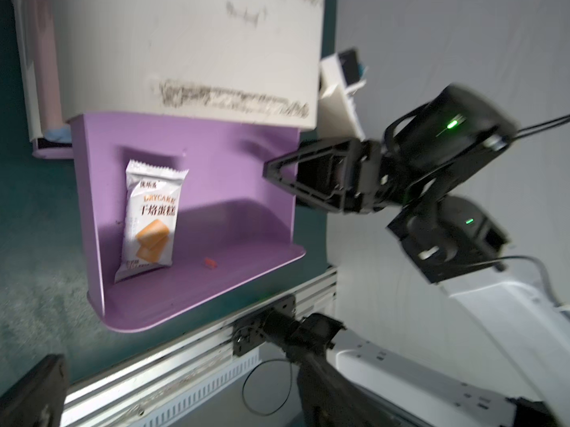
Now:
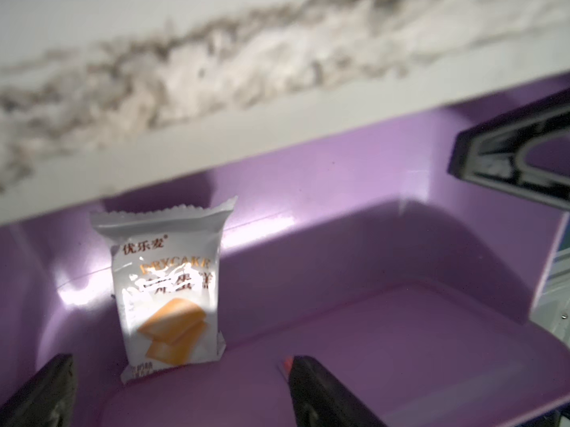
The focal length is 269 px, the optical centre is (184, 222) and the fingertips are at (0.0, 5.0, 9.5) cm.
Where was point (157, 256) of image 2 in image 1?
[152, 193]
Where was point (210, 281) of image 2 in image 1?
[173, 212]
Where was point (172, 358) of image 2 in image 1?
[149, 258]
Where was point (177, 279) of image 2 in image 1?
[159, 208]
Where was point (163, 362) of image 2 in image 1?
[144, 260]
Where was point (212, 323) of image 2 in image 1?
[171, 239]
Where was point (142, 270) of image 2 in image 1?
[144, 198]
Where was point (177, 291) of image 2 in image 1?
[158, 215]
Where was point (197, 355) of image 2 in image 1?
[161, 258]
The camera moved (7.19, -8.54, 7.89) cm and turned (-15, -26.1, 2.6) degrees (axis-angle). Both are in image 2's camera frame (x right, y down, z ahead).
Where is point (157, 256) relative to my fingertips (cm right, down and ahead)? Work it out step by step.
In image 1: (152, 193)
Lens distortion: small
Without the rotation = (152, 193) rotated by (15, 26.1, -2.6) degrees = (278, 112)
Shift in y = 112 − 256 = -144 px
Pixels from centre = 112 − 222 = -110 px
Depth = (focal length × move down − pixels from centre × move ahead) / shift = (269 × (-8.54) − (-110) × 7.89) / (-144) = (-2297.26 − (-867.9)) / (-144) = -1429.36 / (-144) = 9.9 cm
Right of the camera = (x − centre x) × depth / focal length = (157 − 184) × 9.9 / 269 = -1.0 cm
Down from the camera = (y − centre y) × depth / focal length = (256 − 222) × 9.9 / 269 = 1.3 cm
Offset = (right, down, depth) − fingertips = (-1.0, 1.3, 9.9) − (0.0, 5.0, 9.5) = (-1.0, -3.7, 0.4) cm
Between the fingers? no
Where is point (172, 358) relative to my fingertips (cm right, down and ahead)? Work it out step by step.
In image 1: (149, 258)
Lens distortion: small
Without the rotation = (149, 258) rotated by (15, 26.1, -2.6) degrees = (276, 185)
Shift in y = 185 − 358 = -173 px
Pixels from centre = 185 − 222 = -37 px
Depth = (focal length × move down − pixels from centre × move ahead) / shift = (269 × (-8.54) − (-37) × 7.89) / (-173) = (-2297.26 − (-291.93)) / (-173) = -2005.33 / (-173) = 11.6 cm
Right of the camera ≈ -0.5 cm
Down from the camera ≈ 5.5 cm
Offset = (right, down, depth) − fingertips = (-0.5, 5.5, 11.6) − (0.0, 5.0, 9.5) = (-0.5, 0.5, 2.1) cm
Between the fingers? no
